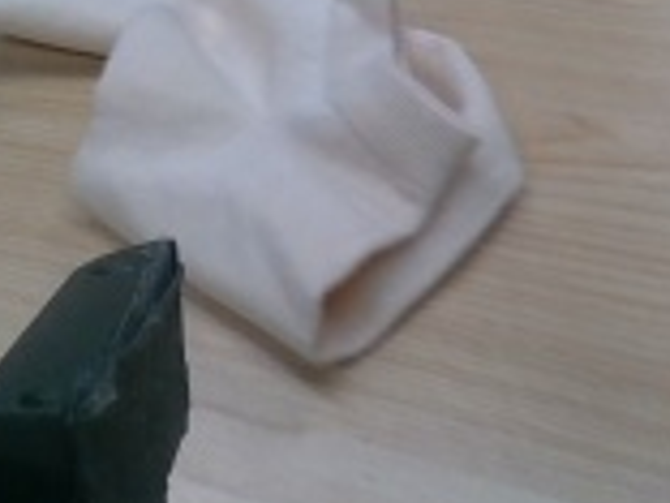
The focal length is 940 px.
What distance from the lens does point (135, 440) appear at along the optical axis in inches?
3.22

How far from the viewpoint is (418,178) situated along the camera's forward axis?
212 millimetres

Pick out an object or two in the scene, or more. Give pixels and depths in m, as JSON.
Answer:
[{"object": "sock", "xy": [264, 109], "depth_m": 0.225}]

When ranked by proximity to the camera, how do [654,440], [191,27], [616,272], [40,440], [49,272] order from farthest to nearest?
[191,27]
[49,272]
[616,272]
[654,440]
[40,440]

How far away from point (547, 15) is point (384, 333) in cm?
10.6

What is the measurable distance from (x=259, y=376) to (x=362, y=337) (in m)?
0.023

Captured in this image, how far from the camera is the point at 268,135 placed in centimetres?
22.0

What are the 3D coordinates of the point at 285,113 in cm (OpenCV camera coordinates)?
(-1.1, -3.2, 22.2)

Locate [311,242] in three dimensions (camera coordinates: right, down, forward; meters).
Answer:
(-0.005, -0.002, 0.201)

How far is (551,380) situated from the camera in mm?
186

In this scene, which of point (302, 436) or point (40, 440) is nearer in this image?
point (40, 440)

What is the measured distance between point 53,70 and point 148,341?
0.206m

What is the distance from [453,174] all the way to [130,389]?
14.4 cm

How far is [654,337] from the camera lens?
0.614 feet

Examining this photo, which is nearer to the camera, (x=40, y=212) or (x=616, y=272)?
(x=616, y=272)

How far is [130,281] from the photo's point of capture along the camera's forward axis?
0.304 ft

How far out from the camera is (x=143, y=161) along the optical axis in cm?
22.4

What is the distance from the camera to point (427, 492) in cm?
17.7
